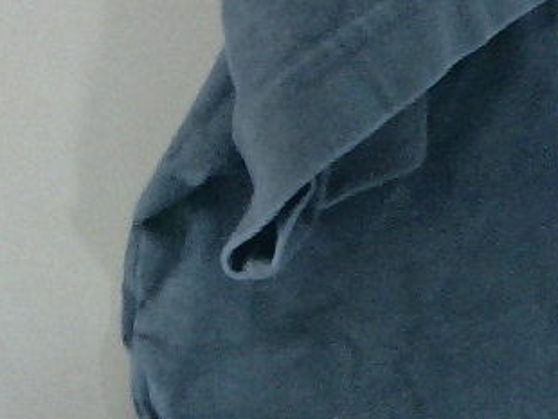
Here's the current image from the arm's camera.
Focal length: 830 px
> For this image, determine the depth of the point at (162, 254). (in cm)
21.9 cm
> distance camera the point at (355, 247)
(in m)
0.232 m
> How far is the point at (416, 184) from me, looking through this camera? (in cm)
23.7 cm
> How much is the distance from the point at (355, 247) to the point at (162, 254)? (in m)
0.053 m
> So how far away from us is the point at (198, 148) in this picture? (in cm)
21.7 cm
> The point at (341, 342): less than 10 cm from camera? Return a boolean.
False
